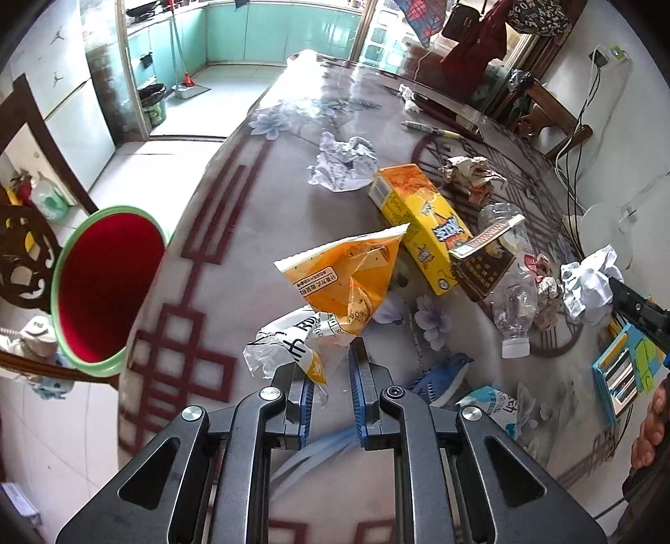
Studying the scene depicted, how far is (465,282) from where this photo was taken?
0.627 feet

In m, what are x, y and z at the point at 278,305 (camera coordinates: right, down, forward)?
(-0.042, 0.024, 0.203)

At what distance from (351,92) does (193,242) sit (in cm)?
38.8

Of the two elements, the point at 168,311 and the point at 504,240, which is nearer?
the point at 168,311

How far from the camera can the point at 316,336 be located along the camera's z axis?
0.093 m

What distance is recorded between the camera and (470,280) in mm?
190

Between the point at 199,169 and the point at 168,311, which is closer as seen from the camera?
the point at 168,311

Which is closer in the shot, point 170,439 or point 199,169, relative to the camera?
point 170,439

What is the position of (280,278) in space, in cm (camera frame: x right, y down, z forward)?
(-4.2, 0.3, 21.2)

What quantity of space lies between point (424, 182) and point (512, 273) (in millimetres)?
134

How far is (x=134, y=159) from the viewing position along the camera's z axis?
44.15 inches

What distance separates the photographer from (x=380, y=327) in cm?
21.2

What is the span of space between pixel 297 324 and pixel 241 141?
272mm

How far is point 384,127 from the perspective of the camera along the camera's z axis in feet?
1.133

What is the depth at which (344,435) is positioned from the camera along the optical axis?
0.169 meters

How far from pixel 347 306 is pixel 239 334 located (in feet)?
0.387

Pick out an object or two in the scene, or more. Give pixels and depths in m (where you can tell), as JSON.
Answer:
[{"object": "red bin", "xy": [104, 285]}, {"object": "orange snack bag", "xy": [347, 275], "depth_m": 0.106}]

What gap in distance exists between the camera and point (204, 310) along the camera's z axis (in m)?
0.188
